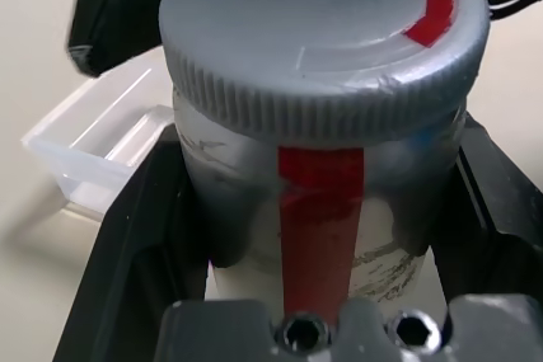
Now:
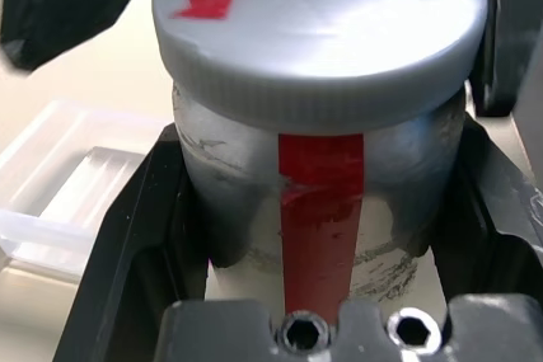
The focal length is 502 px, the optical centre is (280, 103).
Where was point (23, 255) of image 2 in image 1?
[81, 199]
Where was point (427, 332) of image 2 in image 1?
on the gripper
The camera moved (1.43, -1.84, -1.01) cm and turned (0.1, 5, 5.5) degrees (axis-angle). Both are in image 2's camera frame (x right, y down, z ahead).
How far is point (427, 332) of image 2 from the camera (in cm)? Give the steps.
Same point in image 1: it moves with the camera, so can't triangulate
Depth by eye ≈ 6.1 cm
